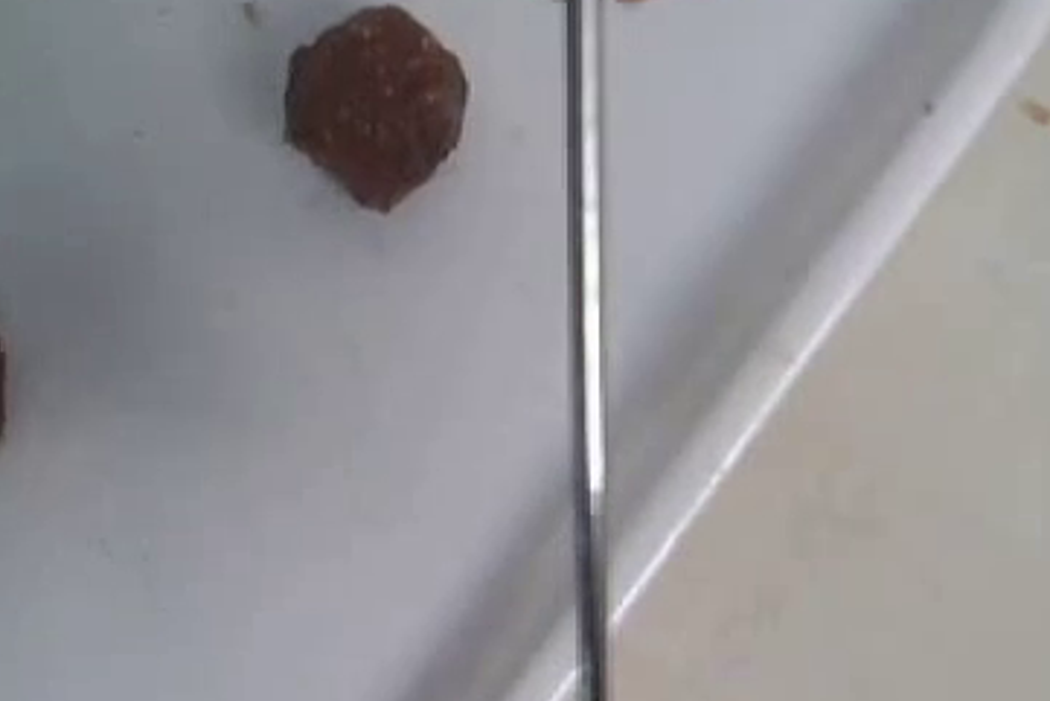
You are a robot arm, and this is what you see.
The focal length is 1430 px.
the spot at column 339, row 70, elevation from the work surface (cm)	2.1
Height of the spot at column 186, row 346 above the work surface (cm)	0.0
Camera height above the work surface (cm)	18.3
